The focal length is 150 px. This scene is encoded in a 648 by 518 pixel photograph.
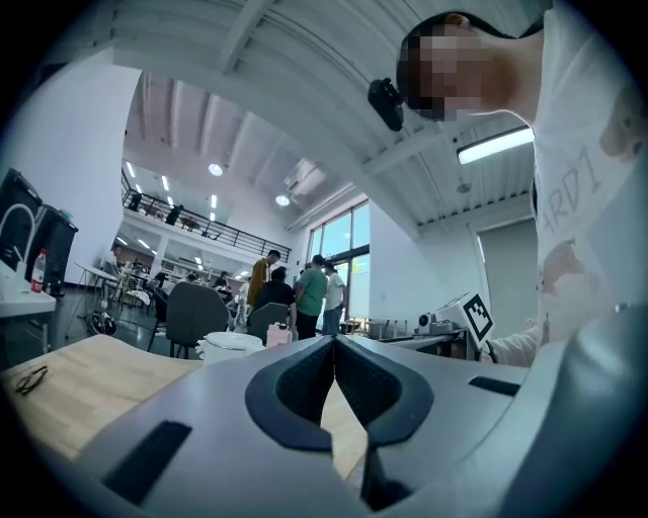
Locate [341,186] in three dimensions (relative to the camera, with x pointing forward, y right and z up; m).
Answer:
(4.690, 0.443, 2.334)

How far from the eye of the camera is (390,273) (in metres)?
3.370

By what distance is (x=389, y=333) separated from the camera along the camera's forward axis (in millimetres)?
2717

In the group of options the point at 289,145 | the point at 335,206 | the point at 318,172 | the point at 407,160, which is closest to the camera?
the point at 407,160

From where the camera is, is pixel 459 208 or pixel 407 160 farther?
pixel 459 208

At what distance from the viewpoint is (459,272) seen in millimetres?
2304

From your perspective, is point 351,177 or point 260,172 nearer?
point 351,177

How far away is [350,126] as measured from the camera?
1349mm

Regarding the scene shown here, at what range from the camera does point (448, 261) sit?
2497mm

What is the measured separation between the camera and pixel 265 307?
55.25 inches

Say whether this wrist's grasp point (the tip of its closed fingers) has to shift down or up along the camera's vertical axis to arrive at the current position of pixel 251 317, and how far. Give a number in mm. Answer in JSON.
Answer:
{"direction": "down", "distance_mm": 498}

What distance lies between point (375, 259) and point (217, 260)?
16.830 ft

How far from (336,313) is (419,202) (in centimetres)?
263.1

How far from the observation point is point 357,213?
5032 millimetres

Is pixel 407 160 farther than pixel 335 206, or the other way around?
pixel 335 206

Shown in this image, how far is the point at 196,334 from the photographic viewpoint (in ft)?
2.485

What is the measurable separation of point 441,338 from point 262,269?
2170mm

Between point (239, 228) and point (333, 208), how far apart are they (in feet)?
11.737

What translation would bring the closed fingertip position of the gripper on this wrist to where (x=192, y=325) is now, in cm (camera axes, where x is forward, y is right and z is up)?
(64.1, -87.7, -37.8)

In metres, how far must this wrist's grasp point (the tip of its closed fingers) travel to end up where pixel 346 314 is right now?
4.471

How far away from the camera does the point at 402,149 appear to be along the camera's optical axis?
1.374 m

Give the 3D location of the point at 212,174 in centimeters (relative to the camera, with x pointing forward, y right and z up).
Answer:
(446.9, -429.9, 312.3)

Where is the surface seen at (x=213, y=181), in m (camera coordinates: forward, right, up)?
(4.534, -4.241, 2.846)

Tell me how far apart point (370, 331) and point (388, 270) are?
143.8 cm

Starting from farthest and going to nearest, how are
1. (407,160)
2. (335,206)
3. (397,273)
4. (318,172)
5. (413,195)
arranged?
1. (335,206)
2. (318,172)
3. (397,273)
4. (413,195)
5. (407,160)

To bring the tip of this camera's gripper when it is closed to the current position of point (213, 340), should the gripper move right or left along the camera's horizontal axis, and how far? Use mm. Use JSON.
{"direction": "left", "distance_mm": 247}

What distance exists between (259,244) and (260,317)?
16.019 ft
